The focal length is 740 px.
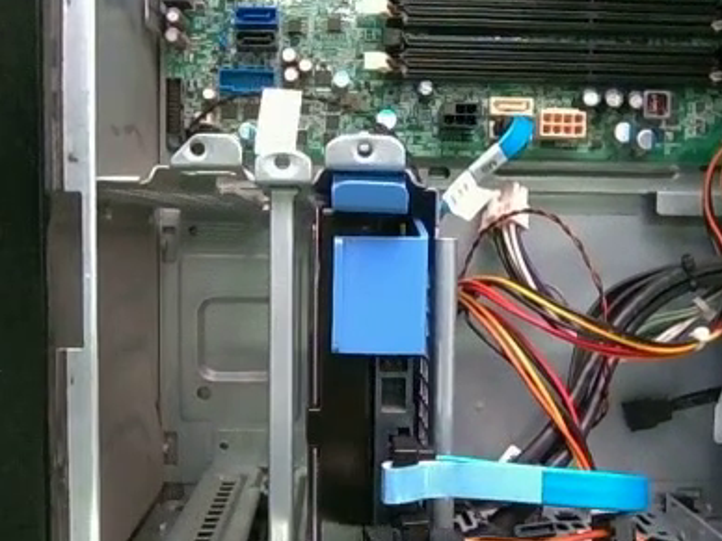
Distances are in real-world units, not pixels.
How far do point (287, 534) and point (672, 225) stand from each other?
0.230 metres

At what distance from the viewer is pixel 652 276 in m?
0.275

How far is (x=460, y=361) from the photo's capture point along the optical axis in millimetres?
322

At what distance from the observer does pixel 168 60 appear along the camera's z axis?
11.69 inches

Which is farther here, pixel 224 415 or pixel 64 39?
pixel 224 415

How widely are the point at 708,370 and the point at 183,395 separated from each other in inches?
9.07

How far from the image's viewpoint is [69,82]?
14.9 cm

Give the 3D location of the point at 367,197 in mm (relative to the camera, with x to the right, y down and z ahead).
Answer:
(1, -15, 156)

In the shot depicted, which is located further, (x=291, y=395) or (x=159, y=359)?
(x=159, y=359)

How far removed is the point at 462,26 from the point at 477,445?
0.177m

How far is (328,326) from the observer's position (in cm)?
16.6

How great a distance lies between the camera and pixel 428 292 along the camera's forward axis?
173 millimetres

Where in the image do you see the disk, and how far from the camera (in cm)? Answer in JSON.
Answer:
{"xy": [380, 296], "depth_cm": 16.3}

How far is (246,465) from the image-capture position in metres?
0.318

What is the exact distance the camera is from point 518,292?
268 mm

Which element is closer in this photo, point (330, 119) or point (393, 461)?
point (393, 461)

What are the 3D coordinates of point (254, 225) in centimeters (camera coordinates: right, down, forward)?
(-4.5, -1.9, 31.4)

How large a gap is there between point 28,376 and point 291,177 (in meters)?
0.067
